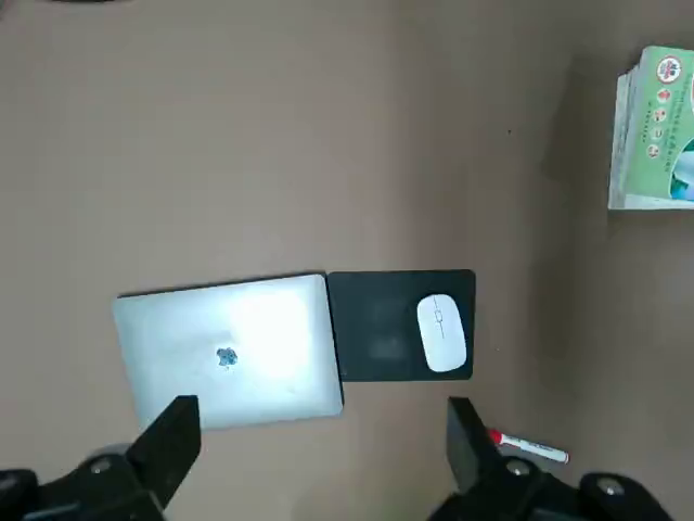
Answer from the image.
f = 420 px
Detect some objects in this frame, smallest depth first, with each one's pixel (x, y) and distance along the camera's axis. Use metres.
- green tissue pack: [653, 152]; 0.517 m
- white computer mouse: [439, 321]; 0.577 m
- black mouse pad: [374, 315]; 0.599 m
- silver laptop: [256, 352]; 0.600 m
- white marker pen: [560, 456]; 0.627 m

